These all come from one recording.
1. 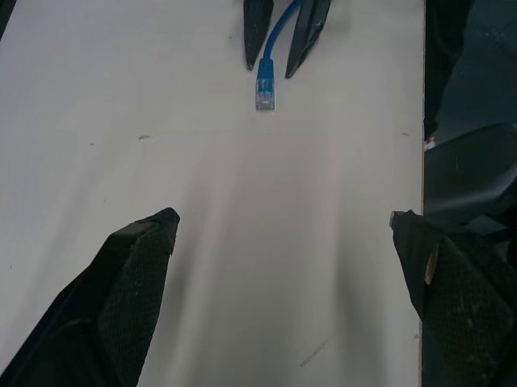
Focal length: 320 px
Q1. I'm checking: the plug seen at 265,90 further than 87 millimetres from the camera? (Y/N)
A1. Y

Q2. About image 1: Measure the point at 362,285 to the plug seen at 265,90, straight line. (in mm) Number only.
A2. 128

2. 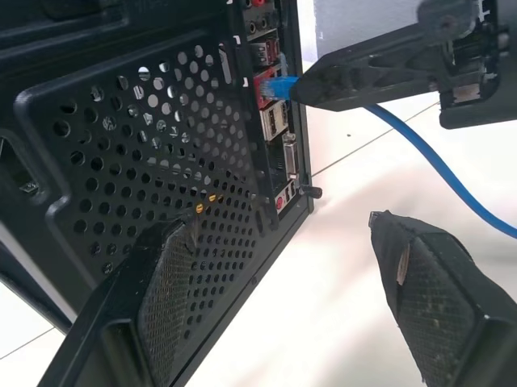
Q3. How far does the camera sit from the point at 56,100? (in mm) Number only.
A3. 96

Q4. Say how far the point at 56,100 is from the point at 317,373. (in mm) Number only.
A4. 172

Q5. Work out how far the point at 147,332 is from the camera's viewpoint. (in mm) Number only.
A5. 62

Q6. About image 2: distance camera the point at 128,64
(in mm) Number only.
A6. 113

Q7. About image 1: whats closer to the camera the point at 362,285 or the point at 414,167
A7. point at 362,285

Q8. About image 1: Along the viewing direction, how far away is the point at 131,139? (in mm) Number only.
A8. 196

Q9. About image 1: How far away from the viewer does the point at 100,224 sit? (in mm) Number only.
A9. 172

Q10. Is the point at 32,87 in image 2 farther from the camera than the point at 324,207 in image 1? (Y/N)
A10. N

